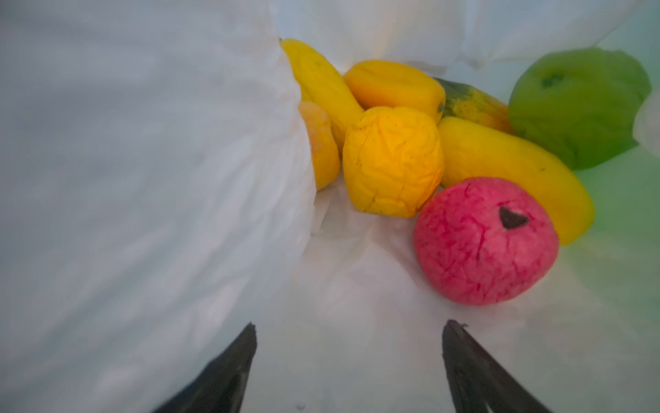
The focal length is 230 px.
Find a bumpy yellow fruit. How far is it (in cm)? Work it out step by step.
Pixel: (326, 162)
Endpoints: (312, 102), (330, 182)
Size in the image = sqrt((330 - 312)^2 + (182 - 102)^2) = 82 px
Actual size: about 5.8 cm
Distance = focal length * actual size / size in the image = 230 * 5.8 / 82 = 16.3 cm
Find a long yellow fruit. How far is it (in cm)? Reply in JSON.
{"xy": [324, 88], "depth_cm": 18.6}
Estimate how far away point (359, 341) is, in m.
0.14
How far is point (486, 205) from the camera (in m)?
0.12
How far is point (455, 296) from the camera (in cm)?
13.2
